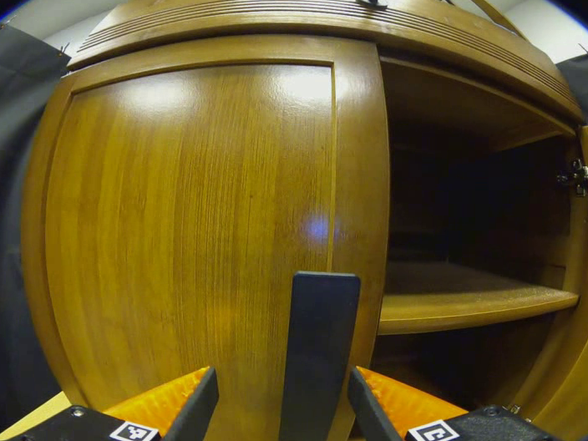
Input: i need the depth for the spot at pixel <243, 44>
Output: Approximately 161 mm
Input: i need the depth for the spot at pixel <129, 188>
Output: Approximately 159 mm
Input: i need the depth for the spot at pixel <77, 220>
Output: Approximately 158 mm
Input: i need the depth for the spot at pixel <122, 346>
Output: Approximately 154 mm
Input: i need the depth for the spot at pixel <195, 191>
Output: Approximately 159 mm
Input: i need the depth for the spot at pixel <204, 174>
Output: Approximately 160 mm
